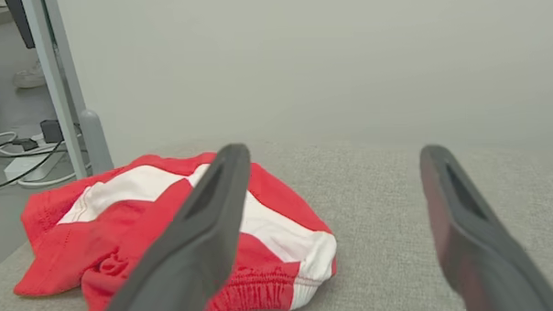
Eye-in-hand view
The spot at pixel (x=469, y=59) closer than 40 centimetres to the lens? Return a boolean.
false

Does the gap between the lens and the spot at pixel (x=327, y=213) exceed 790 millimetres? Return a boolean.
false

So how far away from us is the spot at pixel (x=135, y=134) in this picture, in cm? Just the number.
94

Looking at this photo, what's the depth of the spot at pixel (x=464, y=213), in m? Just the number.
0.08

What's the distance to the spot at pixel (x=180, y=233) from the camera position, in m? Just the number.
0.08

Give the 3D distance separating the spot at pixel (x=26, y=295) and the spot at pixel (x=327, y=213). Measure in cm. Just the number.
21

